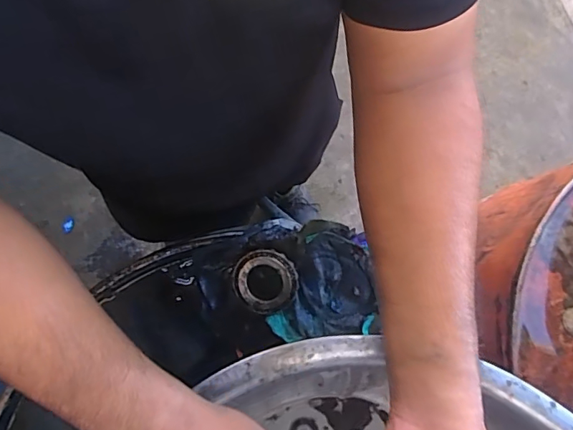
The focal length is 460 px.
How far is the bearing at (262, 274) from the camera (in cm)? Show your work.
Opposite edges: (264, 249), (264, 315)
Actual size ≈ 7.2 cm
Apparent size = 315 - 249 = 66 px
Distance from the camera = focal length · actual size / apparent size = 460 · 7.2 / 66 = 50.2 cm
